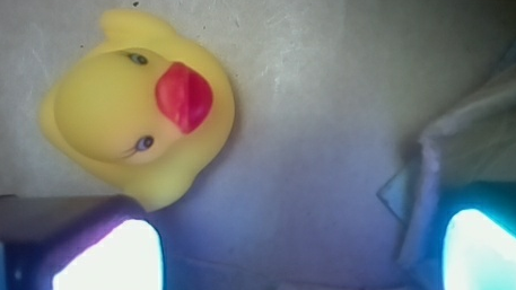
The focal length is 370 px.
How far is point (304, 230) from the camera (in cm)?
7.3
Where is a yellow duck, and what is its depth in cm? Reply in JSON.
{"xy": [140, 113], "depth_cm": 6.6}
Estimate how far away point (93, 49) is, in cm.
7.6
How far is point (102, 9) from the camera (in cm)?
7.7
